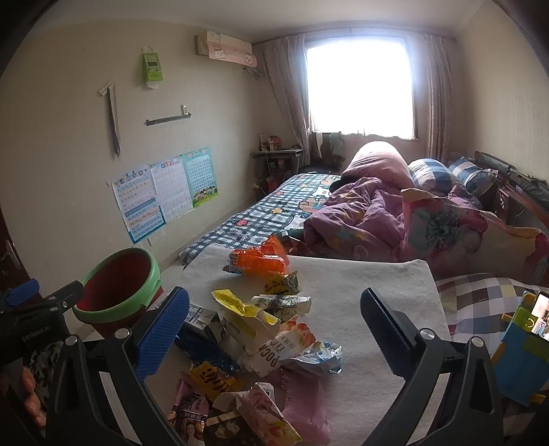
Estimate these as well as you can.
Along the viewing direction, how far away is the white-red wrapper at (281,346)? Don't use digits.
twenty-two centimetres

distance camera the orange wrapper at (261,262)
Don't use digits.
thirty-nine centimetres

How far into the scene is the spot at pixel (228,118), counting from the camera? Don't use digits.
two hundred twenty-four centimetres

